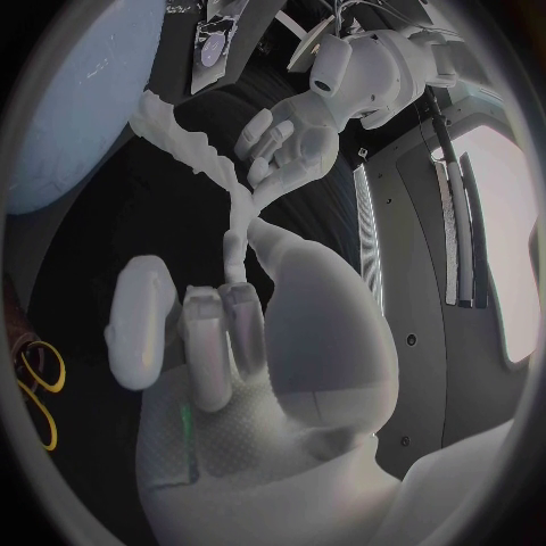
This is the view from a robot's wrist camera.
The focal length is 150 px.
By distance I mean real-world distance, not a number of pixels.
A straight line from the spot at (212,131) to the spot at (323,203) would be 36.7 inches long.
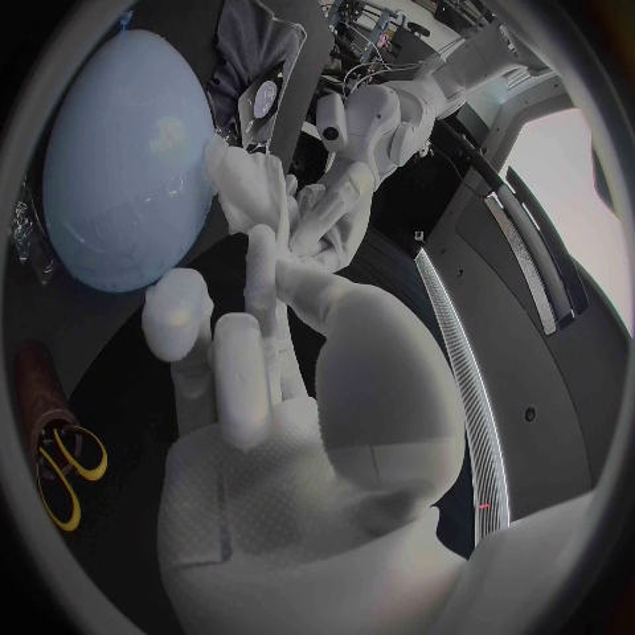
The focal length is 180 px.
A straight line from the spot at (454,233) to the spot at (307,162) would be 84.9 inches long.
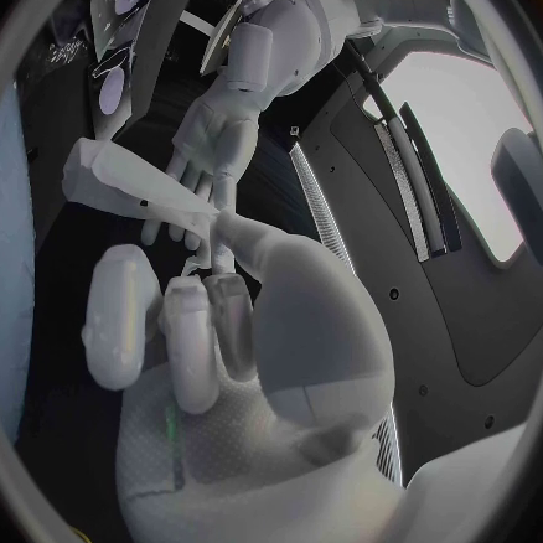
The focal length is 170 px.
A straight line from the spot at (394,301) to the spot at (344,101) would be 89.7 inches long.
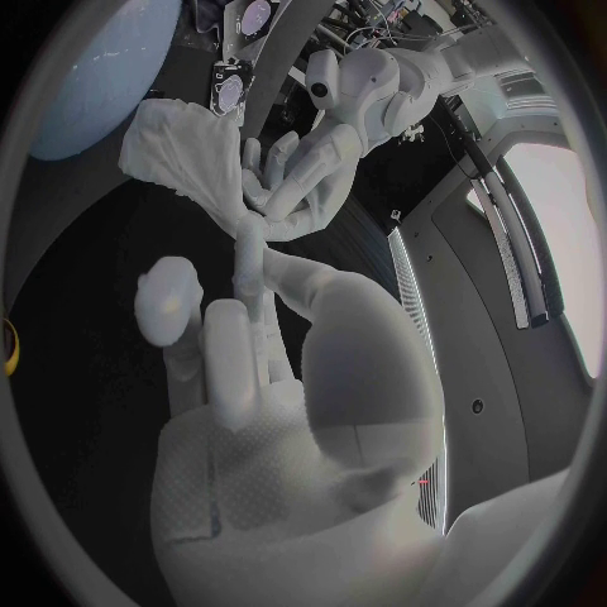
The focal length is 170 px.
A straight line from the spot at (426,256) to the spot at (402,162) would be 48.5 inches long.
